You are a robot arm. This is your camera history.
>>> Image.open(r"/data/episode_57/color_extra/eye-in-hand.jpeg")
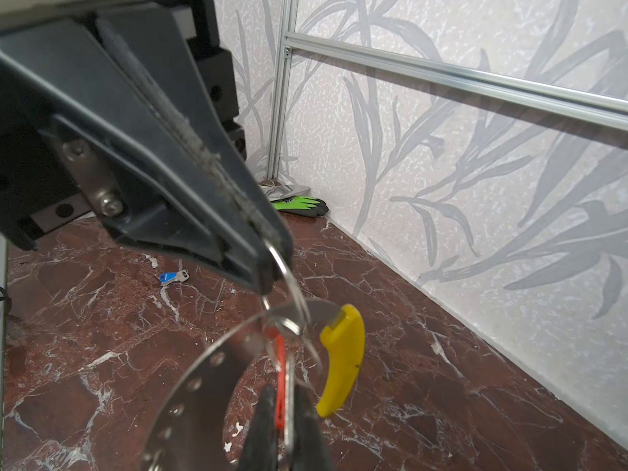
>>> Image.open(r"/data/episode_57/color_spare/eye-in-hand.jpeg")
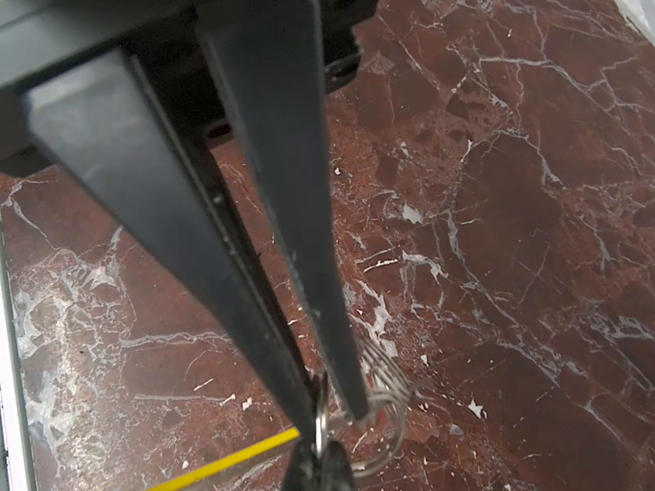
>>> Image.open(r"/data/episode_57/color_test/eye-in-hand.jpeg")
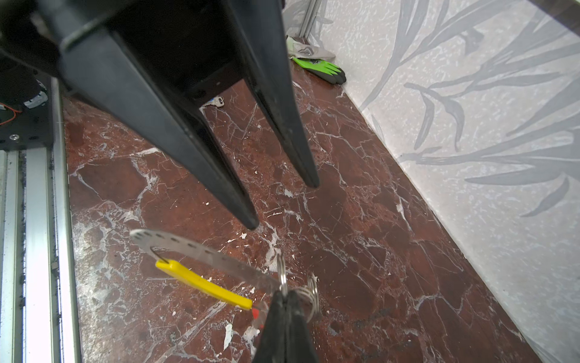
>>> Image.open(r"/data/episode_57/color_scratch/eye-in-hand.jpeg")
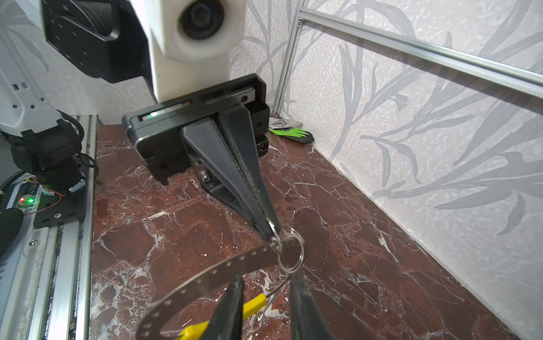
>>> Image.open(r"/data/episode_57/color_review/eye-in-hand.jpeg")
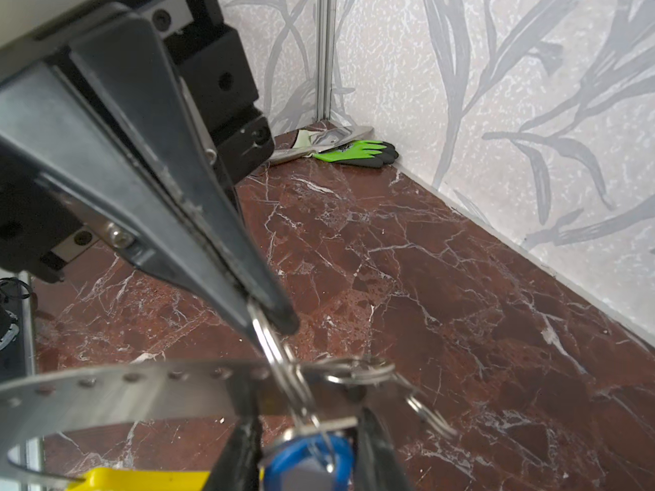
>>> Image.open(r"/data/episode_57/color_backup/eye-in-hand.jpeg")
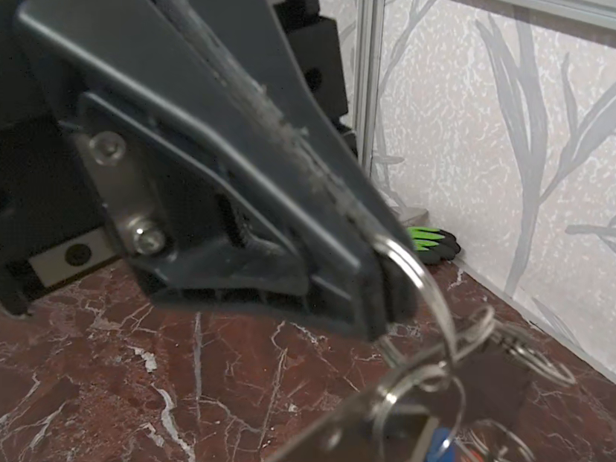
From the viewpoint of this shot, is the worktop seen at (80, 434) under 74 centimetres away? Yes
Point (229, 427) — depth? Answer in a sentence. From the viewpoint of this photo, point (229, 427) is 54.1 centimetres away.
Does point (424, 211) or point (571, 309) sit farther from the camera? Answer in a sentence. Out of point (424, 211) and point (571, 309), the one further from the camera is point (424, 211).
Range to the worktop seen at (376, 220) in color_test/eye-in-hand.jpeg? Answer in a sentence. From the lens, the worktop seen at (376, 220) in color_test/eye-in-hand.jpeg is about 46.4 centimetres away.
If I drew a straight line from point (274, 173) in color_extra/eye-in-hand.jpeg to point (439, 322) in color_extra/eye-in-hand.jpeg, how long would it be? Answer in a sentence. The segment joining point (274, 173) in color_extra/eye-in-hand.jpeg and point (439, 322) in color_extra/eye-in-hand.jpeg has a length of 67.9 centimetres.
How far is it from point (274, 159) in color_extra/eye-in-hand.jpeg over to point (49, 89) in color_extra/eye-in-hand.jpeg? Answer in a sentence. Point (274, 159) in color_extra/eye-in-hand.jpeg and point (49, 89) in color_extra/eye-in-hand.jpeg are 94.5 centimetres apart.
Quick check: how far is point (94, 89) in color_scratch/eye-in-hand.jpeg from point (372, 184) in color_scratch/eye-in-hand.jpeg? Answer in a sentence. The direct distance between point (94, 89) in color_scratch/eye-in-hand.jpeg and point (372, 184) in color_scratch/eye-in-hand.jpeg works out to 94.8 centimetres.
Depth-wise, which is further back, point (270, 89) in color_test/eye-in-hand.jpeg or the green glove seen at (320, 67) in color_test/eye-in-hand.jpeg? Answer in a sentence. Depth comparison of point (270, 89) in color_test/eye-in-hand.jpeg and the green glove seen at (320, 67) in color_test/eye-in-hand.jpeg: the farther is the green glove seen at (320, 67) in color_test/eye-in-hand.jpeg.
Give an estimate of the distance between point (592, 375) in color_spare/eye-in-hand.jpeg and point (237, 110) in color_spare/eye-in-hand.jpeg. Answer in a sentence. The straight-line distance between point (592, 375) in color_spare/eye-in-hand.jpeg and point (237, 110) in color_spare/eye-in-hand.jpeg is 39.9 centimetres.
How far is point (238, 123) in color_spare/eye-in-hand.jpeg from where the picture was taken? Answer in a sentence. Measured from the camera, point (238, 123) in color_spare/eye-in-hand.jpeg is 7.4 centimetres away.
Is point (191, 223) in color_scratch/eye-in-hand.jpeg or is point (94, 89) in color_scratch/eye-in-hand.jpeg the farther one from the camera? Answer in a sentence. Of the two, point (191, 223) in color_scratch/eye-in-hand.jpeg and point (94, 89) in color_scratch/eye-in-hand.jpeg, the farther is point (94, 89) in color_scratch/eye-in-hand.jpeg.
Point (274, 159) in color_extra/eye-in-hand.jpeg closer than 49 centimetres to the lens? No
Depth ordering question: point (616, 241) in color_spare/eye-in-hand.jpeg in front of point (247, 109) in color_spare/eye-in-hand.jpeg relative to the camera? No
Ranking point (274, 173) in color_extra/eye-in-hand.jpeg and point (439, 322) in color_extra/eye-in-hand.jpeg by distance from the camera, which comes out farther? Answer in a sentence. Checking point (274, 173) in color_extra/eye-in-hand.jpeg against point (439, 322) in color_extra/eye-in-hand.jpeg, the farther from the camera turns out to be point (274, 173) in color_extra/eye-in-hand.jpeg.
